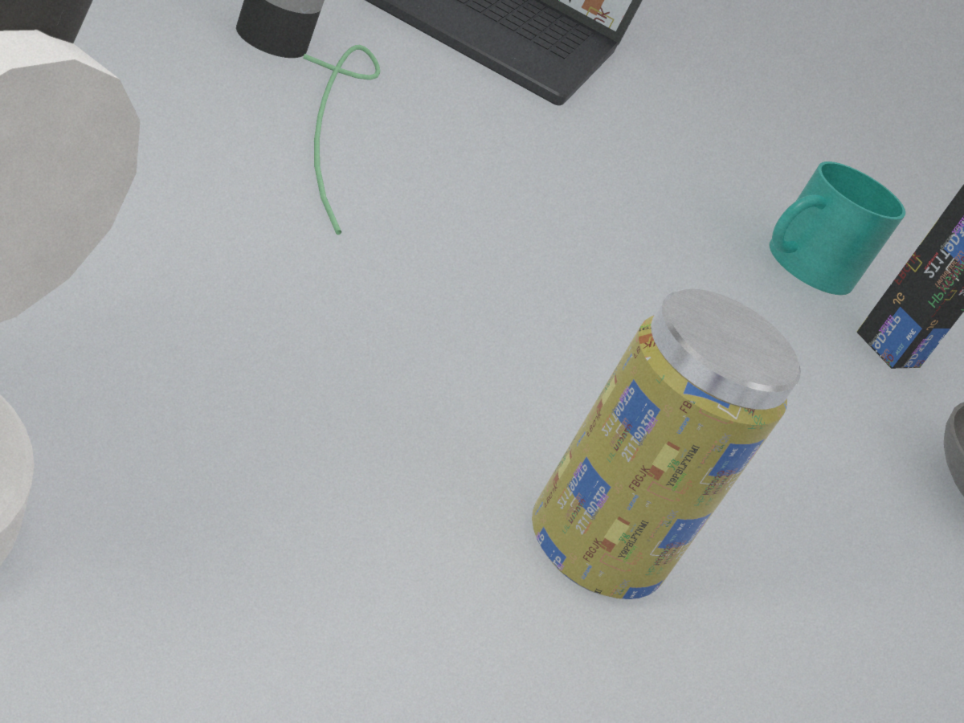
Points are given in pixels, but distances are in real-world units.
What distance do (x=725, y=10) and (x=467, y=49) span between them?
1.987 feet

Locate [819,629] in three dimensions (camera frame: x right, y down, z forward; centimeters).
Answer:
(19.1, 15.1, 68.5)

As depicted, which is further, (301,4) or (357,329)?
(301,4)

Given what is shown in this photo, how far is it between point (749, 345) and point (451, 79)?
573 mm

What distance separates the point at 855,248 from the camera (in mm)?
1011

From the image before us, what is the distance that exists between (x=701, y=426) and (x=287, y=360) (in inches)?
9.68

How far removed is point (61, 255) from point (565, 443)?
0.374 m

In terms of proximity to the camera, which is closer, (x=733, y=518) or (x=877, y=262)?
(x=733, y=518)

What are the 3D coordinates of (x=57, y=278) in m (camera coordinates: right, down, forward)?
(-0.148, -0.029, 0.423)

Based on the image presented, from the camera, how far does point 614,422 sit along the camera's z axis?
0.588 meters

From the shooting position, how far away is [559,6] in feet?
4.238

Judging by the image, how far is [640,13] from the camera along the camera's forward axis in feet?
4.725

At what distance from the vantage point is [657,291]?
920mm

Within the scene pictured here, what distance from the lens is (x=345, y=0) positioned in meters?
1.117

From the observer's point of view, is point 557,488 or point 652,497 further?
point 557,488

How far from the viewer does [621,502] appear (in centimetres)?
59.5

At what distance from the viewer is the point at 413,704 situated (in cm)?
53.4
